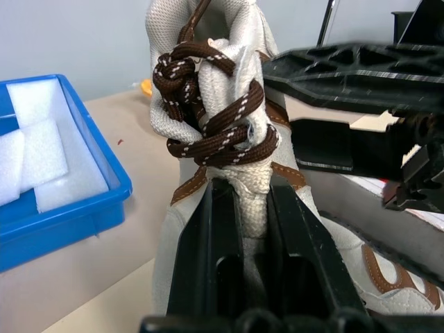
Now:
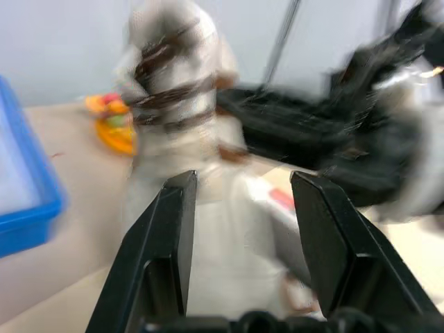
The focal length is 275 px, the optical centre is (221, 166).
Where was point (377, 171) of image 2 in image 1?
out of view
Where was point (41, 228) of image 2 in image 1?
[112, 212]
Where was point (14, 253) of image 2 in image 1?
[93, 236]
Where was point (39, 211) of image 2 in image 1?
[107, 196]
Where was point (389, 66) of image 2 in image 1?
out of view
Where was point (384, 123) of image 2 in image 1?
out of view
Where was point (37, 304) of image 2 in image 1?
[117, 282]
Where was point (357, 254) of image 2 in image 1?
on the gripper
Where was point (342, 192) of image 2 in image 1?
on the gripper
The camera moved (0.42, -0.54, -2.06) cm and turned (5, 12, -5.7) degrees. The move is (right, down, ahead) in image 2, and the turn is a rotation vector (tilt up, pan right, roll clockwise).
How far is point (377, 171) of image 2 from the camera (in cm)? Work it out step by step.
Same point in image 1: out of view, so can't triangulate
Depth ≈ 12.4 cm
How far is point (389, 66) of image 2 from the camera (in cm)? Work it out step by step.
Same point in image 1: out of view, so can't triangulate
Depth ≈ 12.9 cm
